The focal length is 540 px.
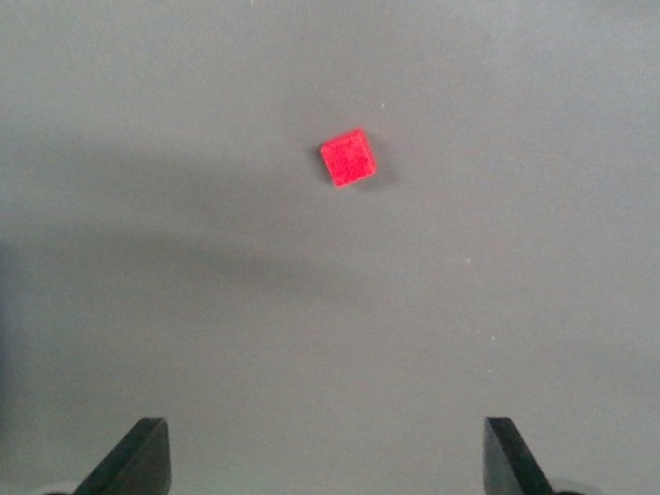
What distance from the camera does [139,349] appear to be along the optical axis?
0.557 m

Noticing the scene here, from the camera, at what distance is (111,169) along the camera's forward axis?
0.497 m

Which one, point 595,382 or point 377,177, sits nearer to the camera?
point 377,177

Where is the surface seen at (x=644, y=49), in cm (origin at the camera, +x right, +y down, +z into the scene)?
(25.9, -16.4, 42.8)

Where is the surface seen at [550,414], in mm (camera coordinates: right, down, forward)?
(228, 173, 544)

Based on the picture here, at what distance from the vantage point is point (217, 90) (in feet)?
1.533

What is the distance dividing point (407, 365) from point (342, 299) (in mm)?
97

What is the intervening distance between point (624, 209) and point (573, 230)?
0.157ft

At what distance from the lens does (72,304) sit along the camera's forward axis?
0.546 m

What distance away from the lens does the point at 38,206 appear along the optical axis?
514 millimetres

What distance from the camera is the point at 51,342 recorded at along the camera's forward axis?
56.2 centimetres

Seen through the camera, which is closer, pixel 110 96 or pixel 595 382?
pixel 110 96

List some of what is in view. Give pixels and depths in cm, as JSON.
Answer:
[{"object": "red cube", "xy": [349, 159], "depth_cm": 45.1}]

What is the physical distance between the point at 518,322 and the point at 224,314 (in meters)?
0.288

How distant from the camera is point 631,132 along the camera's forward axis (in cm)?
44.9

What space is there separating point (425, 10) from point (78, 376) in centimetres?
49.8

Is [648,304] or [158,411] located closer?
[648,304]

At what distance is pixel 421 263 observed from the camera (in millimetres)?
503
